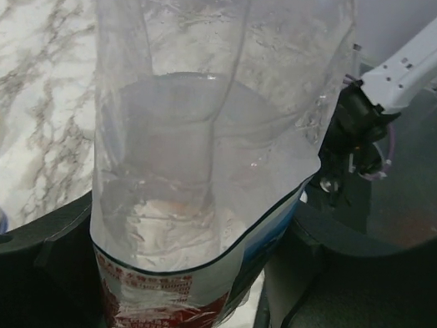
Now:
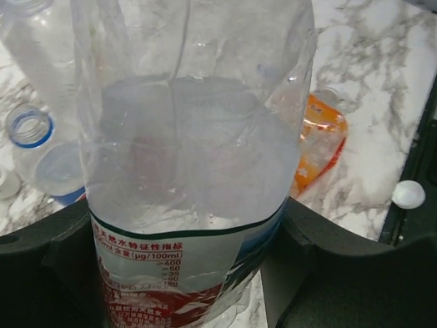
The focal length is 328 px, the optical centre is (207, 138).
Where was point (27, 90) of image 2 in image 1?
out of view
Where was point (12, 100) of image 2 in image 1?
out of view
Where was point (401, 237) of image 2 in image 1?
hidden
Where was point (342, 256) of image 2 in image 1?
on the gripper
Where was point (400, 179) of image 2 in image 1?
hidden
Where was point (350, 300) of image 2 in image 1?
on the gripper
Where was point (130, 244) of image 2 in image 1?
on the gripper
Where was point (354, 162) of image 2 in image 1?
hidden
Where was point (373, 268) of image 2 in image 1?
on the gripper
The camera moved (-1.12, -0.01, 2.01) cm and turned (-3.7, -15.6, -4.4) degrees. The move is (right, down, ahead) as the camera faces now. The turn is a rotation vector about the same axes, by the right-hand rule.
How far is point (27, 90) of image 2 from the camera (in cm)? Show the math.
Same point in image 1: out of view, so can't triangulate
Estimated depth ≈ 51.5 cm
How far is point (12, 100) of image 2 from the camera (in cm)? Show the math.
Same point in image 1: out of view, so can't triangulate
Estimated depth ≈ 50.7 cm
